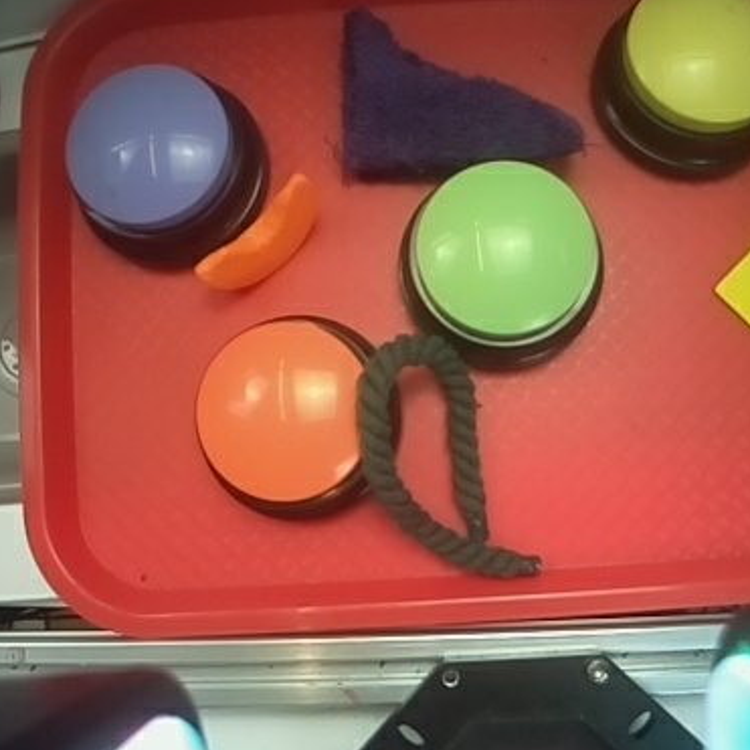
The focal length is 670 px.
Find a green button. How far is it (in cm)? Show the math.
Pixel: (504, 253)
Edge pixels: (430, 197), (584, 321)
Apparent size = sqrt((584 - 430)**2 + (321 - 197)**2) = 198 px
Physical size ~ 7.8 cm
Distance = focal length * physical size / apparent size = 670 * 7.8 / 198 = 26.4 cm
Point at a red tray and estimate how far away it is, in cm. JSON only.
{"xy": [744, 504], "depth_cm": 29.0}
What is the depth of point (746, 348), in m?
0.293
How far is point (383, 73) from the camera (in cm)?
27.8
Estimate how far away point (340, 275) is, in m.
0.292
